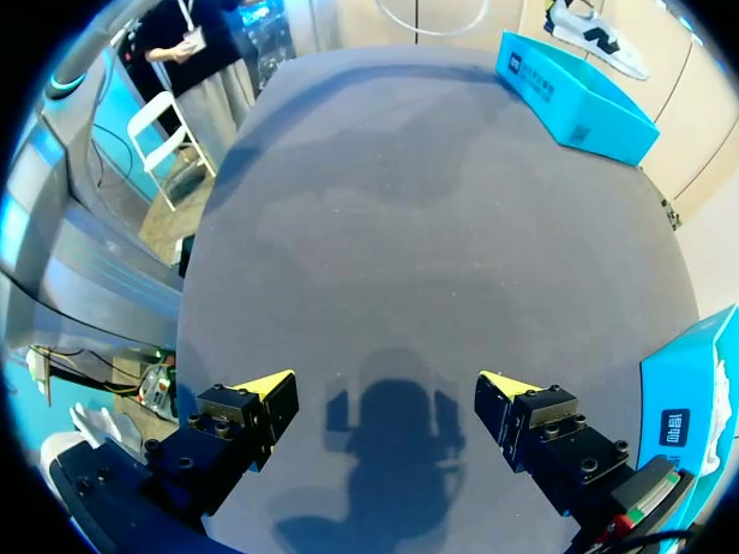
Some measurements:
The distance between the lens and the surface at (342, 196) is 32 cm.
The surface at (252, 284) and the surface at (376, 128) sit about 31 cm from each other.
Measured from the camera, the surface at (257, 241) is 31 cm away.
